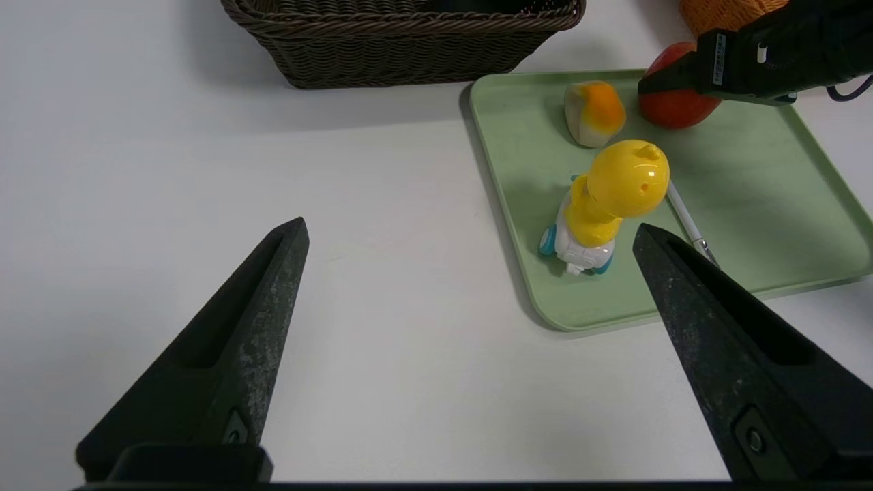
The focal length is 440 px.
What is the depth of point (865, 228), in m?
0.44
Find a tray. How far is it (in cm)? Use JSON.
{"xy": [774, 206], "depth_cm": 43.8}
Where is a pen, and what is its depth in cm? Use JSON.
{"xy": [686, 220], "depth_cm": 40.4}
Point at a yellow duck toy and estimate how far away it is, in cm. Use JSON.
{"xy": [619, 191], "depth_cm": 28.8}
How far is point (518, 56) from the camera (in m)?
0.42
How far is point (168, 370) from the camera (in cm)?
7.3
